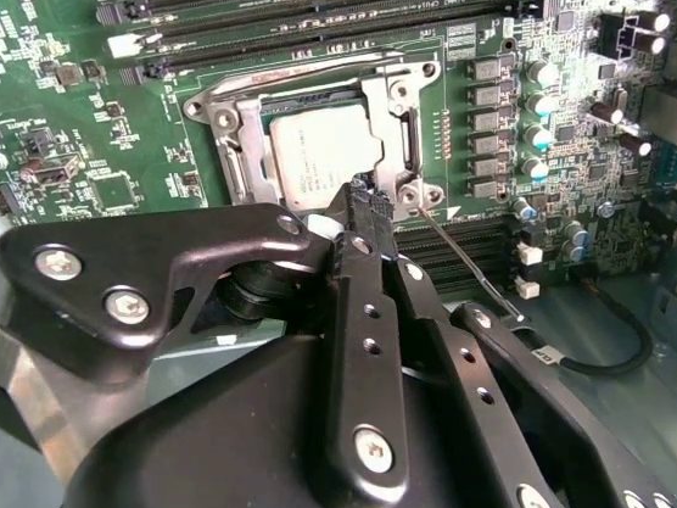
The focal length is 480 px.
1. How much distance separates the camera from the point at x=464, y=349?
3.8 inches
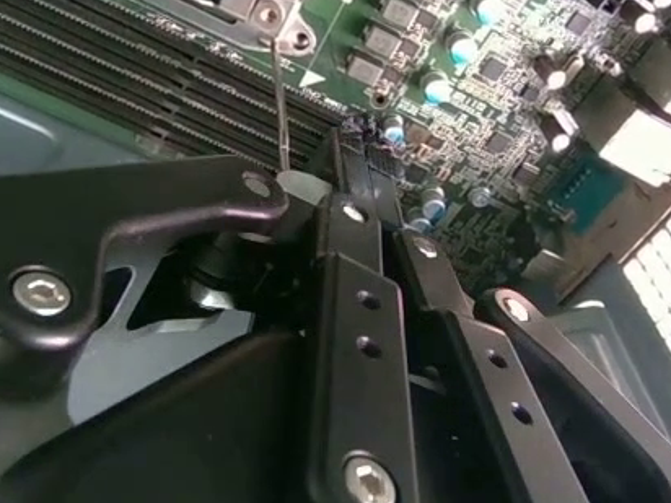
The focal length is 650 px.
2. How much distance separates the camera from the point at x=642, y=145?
7.4 inches
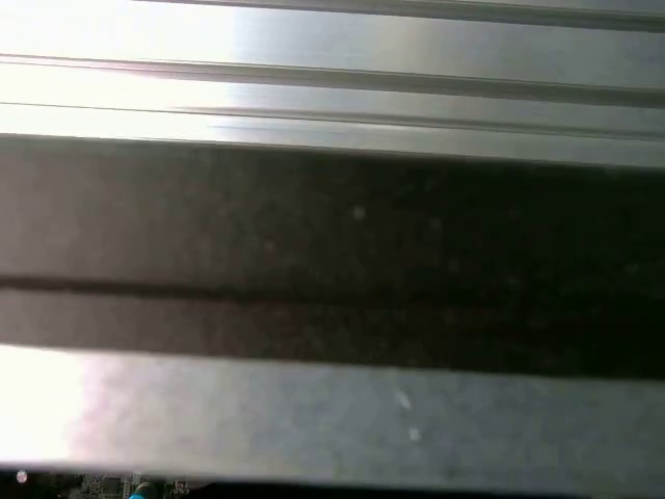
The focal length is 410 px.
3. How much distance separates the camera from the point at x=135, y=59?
7.9 inches
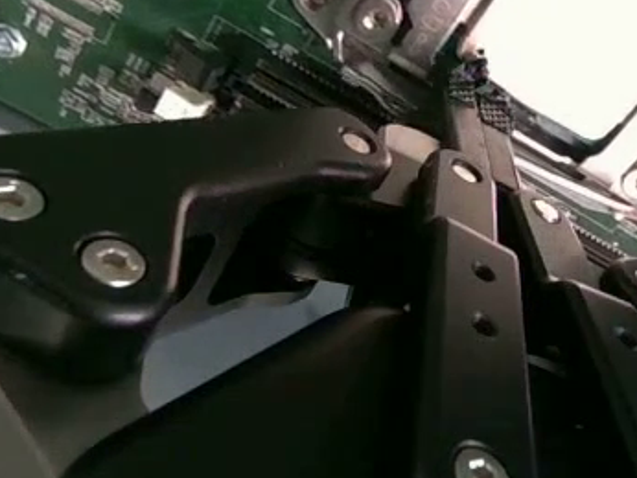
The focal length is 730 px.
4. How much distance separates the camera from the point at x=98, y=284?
2.9 inches
